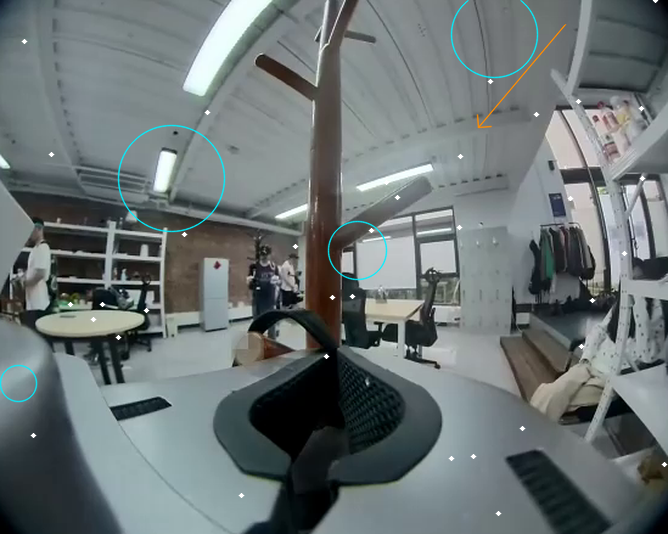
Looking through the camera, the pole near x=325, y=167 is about 15 cm away.
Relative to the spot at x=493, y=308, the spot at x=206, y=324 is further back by 83 cm.
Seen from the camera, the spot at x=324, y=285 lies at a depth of 15 cm.
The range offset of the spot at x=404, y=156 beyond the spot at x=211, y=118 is 117 cm.
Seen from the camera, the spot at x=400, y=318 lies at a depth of 153 cm.
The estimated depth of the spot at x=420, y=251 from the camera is 392 cm.
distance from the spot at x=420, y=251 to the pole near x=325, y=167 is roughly 425 cm
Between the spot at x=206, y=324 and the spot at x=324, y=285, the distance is 427 cm.
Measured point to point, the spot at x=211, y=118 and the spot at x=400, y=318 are 266 cm apart.
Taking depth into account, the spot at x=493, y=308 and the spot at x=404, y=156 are 286 cm apart.
